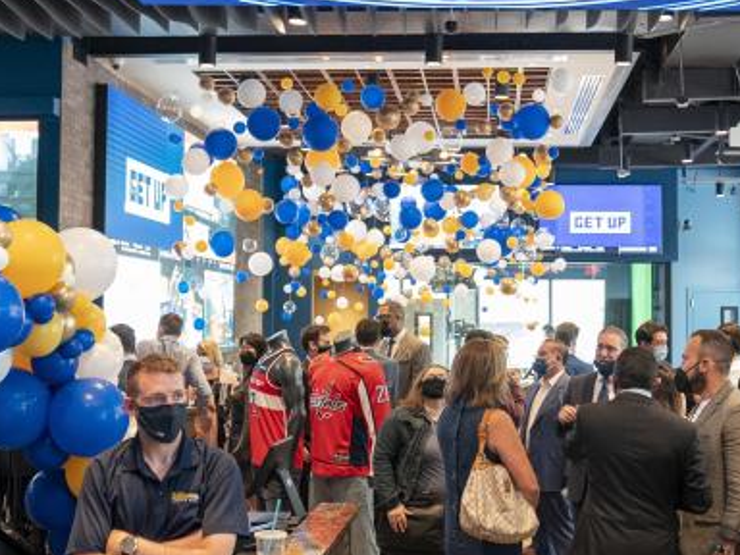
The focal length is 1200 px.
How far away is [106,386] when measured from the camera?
437 centimetres

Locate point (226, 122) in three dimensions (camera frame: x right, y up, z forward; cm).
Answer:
(-134, 146, 1133)

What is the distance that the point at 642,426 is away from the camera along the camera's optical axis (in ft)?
13.5

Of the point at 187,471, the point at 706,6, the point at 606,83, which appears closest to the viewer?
the point at 187,471

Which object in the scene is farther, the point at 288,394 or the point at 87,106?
the point at 87,106

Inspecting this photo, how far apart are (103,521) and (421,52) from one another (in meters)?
7.17

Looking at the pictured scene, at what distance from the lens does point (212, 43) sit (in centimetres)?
971

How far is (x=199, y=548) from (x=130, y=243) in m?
9.12

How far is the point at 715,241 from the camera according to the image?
63.7ft

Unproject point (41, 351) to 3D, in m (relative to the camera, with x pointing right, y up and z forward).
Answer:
(-1.12, -0.25, 4.18)

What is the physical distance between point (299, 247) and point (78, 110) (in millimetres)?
3441

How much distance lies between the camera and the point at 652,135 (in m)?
13.6

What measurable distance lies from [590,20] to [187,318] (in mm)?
6719

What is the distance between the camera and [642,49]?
11330 millimetres

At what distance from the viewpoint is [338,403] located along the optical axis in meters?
6.09

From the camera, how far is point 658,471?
4.07 m

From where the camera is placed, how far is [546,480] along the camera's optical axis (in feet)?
22.3

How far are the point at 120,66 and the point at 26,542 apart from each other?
7.21 metres

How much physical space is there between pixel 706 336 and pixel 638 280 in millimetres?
16641

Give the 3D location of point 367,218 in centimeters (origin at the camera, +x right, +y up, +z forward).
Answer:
(-3, 78, 1594)

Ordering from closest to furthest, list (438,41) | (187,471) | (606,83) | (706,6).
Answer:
1. (187,471)
2. (706,6)
3. (438,41)
4. (606,83)

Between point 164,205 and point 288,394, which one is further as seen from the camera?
point 164,205

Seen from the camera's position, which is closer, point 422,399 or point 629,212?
point 422,399
